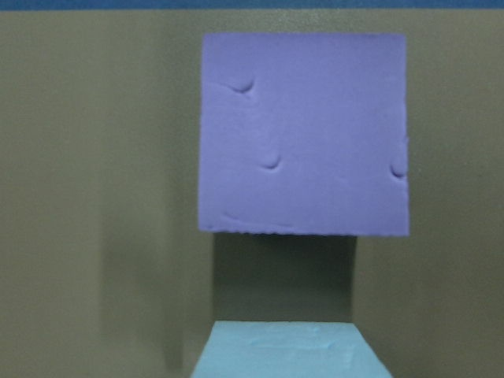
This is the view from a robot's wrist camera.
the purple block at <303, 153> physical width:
6.0 cm
